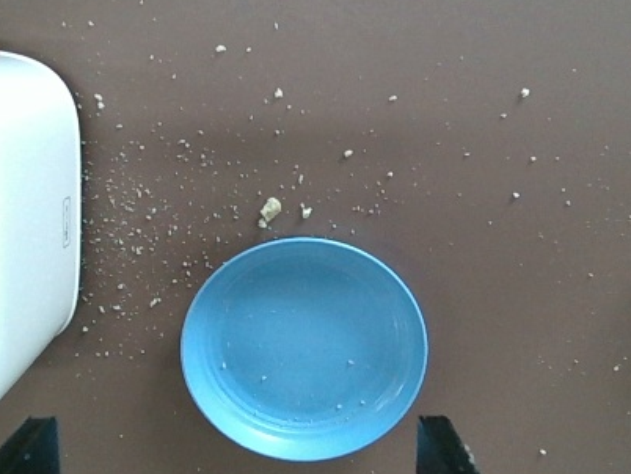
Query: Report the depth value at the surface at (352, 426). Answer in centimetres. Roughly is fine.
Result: 53 cm
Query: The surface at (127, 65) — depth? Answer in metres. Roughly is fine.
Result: 0.44 m
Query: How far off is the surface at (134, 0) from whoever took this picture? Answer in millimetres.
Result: 428 mm
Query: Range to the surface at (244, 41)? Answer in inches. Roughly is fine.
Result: 17 in
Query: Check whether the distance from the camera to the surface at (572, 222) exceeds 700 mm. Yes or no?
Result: No
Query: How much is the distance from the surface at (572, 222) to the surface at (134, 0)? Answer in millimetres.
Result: 379 mm
